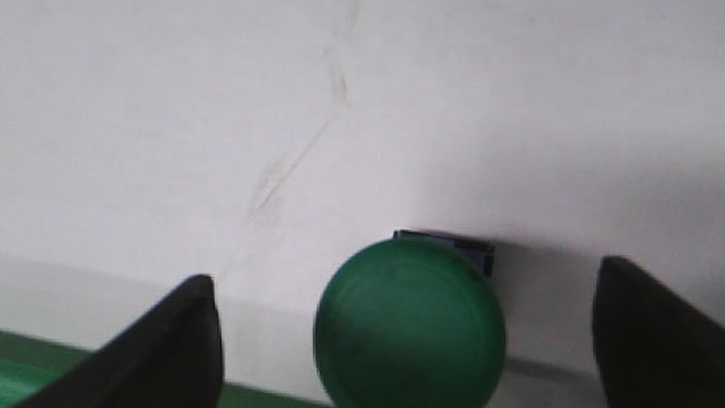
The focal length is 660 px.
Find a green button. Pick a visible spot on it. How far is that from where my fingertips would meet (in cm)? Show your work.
Where the fingertips would meet: at (416, 317), depth ≈ 11.7 cm
Green button: at (408, 322), depth ≈ 13.1 cm
Ahead = object depth − fingertip depth = 13.1 − 11.7 = 1.4 cm
Right of the fingertips ≈ -0.1 cm
Down from the fingertips ≈ 0.5 cm
Total distance = √(ahead² + right² + down²) = √(1.4² + (-0.1)² + 0.5²) = 1.5 cm
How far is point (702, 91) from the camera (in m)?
0.204
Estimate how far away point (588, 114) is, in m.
0.208
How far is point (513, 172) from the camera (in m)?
0.208
